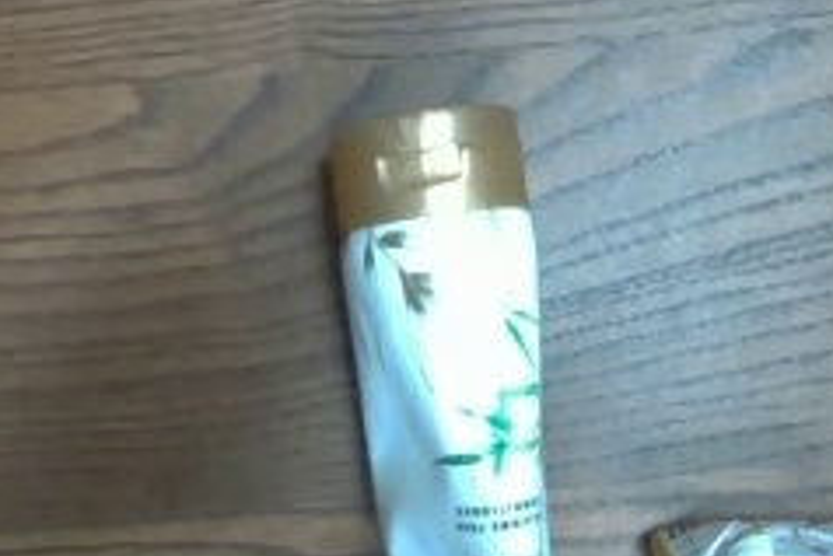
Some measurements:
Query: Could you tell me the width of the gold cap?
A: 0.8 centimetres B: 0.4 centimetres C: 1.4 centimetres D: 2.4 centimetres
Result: D
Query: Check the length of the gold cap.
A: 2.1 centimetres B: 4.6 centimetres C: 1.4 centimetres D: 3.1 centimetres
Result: B
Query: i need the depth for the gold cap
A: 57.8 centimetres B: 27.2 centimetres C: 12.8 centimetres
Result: B
